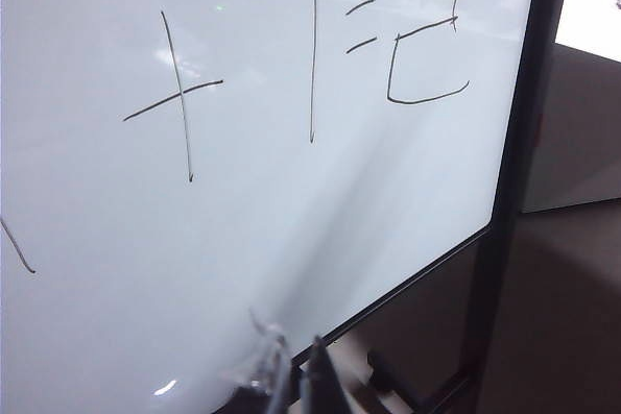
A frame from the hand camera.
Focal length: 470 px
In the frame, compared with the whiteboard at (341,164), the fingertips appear lower.
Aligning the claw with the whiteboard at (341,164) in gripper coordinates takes 6mm to the right and 111mm down.
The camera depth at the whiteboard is 393mm.
